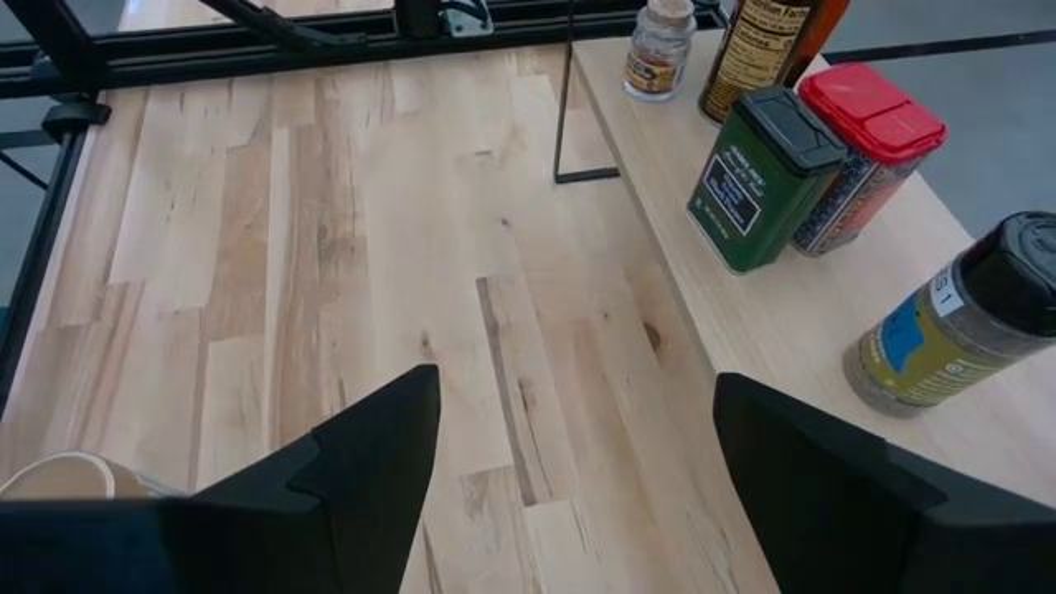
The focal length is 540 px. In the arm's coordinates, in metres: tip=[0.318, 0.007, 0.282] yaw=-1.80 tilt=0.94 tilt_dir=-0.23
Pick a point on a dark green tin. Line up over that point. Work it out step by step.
Dark green tin: pixel (779, 154)
Where the gripper would land: (542, 573)
Offset right in the image ≈ 0.105 m
Offset up in the image ≈ 0.150 m
Image right, in the arm's axes = (cos(yaw), sin(yaw)) = (cos(-1.80), sin(-1.80)) = (-0.227, -0.974)
Image up, in the arm's axes = (-sin(yaw), cos(yaw)) = (0.974, -0.227)
Move = offset right × image right + offset up × image up = 0.105 × (-0.227, -0.974) + 0.150 × (0.974, -0.227) = (0.122, -0.136) m
New position = tip + move = (0.318, 0.007) + (0.122, -0.136) = (0.440, -0.129) m
Length of the move = √(0.122² + (-0.136)²) = 0.183 m
Already lined up (within 0.02 m)? 0.183 ≥ 0.02, so no
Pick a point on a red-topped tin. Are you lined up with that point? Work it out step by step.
Red-topped tin: pixel (863, 106)
Where the gripper would land: (542, 573)
Offset right in the image ≈ 0.155 m
Offset up in the image ≈ 0.183 m
Image right, in the arm's axes = (cos(yaw), sin(yaw)) = (cos(-1.80), sin(-1.80)) = (-0.227, -0.974)
Image up, in the arm's axes = (-sin(yaw), cos(yaw)) = (0.974, -0.227)
Move = offset right × image right + offset up × image up = 0.155 × (-0.227, -0.974) + 0.183 × (0.974, -0.227) = (0.143, -0.193) m
New position = tip + move = (0.318, 0.007) + (0.143, -0.193) = (0.461, -0.186) m
Length of the move = √(0.143² + (-0.193)²) = 0.240 m
Lined up (within 0.02 m)? 0.240 ≥ 0.02, so no
